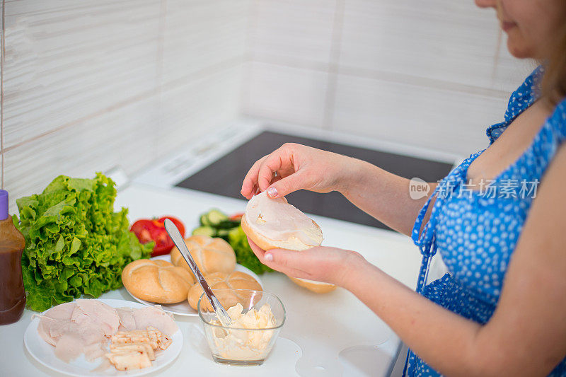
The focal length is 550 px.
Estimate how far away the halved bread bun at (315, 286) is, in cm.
108.5
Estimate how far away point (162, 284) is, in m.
0.98
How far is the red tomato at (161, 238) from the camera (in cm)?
116.1
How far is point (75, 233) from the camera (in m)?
0.93
